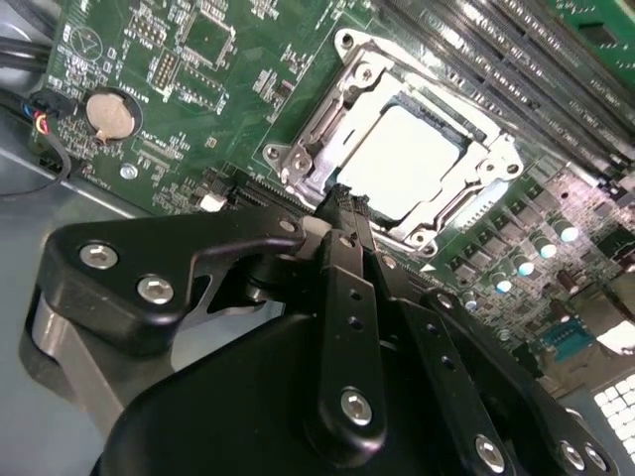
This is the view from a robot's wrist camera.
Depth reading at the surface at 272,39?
15.2 centimeters
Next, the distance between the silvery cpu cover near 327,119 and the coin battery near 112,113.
9.0 centimeters
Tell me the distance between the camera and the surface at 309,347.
7.9 centimeters
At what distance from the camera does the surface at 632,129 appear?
16.4 centimeters
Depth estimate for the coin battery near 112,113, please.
16.4 centimeters
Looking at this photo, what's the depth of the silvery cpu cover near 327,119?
16.2 centimeters
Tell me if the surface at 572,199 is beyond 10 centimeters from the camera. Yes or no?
yes
